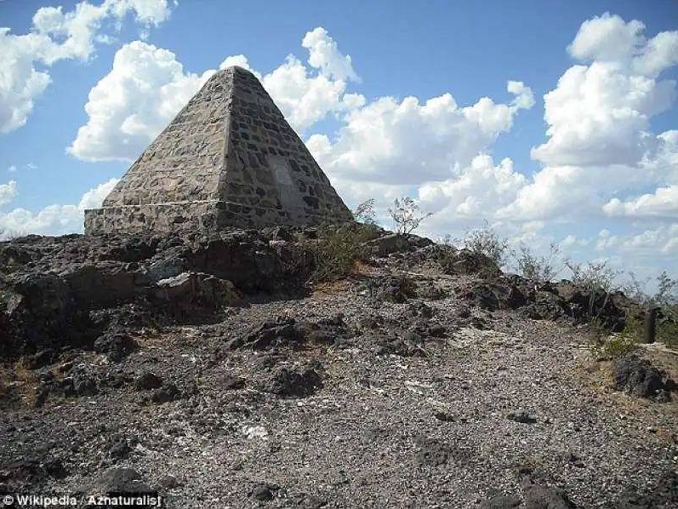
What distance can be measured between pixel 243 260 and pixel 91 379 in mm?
3300

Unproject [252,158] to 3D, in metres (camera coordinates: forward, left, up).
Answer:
(10.97, 1.51, 1.66)

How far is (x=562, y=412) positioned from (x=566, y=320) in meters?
2.96

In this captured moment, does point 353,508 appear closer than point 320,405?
Yes

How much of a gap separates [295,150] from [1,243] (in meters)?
5.61

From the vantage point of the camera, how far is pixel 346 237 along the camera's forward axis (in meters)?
9.38

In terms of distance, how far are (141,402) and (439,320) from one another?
138 inches

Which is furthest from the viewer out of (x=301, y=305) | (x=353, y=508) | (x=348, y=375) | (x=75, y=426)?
(x=301, y=305)

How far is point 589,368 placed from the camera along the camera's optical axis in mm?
5849

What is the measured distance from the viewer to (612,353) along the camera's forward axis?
20.1 feet

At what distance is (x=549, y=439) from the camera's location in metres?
4.38

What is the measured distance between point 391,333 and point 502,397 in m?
1.61

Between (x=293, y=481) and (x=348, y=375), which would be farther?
(x=348, y=375)

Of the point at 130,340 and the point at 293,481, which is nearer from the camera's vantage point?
the point at 293,481

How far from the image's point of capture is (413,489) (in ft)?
12.0

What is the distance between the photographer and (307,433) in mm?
4344

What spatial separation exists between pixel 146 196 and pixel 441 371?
281 inches

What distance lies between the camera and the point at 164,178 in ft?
35.9

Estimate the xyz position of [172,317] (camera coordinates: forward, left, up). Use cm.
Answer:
(666, 176, -67)

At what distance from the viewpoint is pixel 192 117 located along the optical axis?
38.8ft

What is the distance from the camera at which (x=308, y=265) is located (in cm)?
872

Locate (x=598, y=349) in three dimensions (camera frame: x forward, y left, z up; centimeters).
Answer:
(630, -259, -95)

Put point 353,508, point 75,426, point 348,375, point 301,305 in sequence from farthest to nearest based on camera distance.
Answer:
point 301,305, point 348,375, point 75,426, point 353,508
